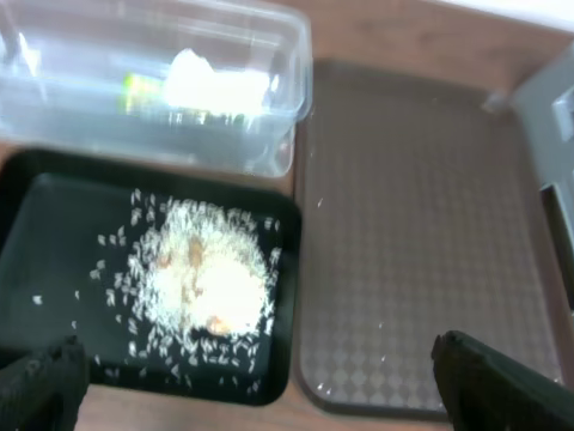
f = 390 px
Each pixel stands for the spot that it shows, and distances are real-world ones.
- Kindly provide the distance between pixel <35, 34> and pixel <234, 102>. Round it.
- Just about 23cm.
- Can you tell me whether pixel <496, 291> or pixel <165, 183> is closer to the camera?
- Pixel <165, 183> is in front.
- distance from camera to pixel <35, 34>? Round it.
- 39cm, roughly.
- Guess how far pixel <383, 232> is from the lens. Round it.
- Roughly 42cm.
